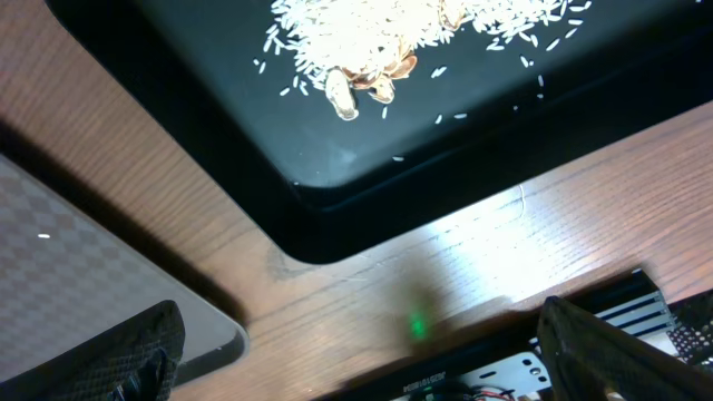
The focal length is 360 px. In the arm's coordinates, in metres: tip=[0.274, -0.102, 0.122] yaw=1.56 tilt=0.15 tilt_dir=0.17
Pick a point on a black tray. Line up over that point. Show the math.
Black tray: pixel (303, 166)
Where the gripper would land: (348, 132)
Gap right in the picture ≈ -0.028 m
Gap up in the picture ≈ -0.022 m
Picture right, in the arm's axes = (cos(yaw), sin(yaw)) = (cos(1.56), sin(1.56)) = (0.011, 1.000)
Picture up, in the arm's axes = (-sin(yaw), cos(yaw)) = (-1.000, 0.011)
Move = gap right · picture right + gap up · picture up = -0.028 · (0.011, 1.000) + (-0.022) · (-1.000, 0.011) = (0.022, -0.028) m
Target = tip + move = (0.274, -0.102) + (0.022, -0.028) = (0.296, -0.130) m
Length of the move = √(0.022² + (-0.028)²) = 0.036 m
Lined up to begin with (within 0.02 m)? 0.036 ≥ 0.02, so no
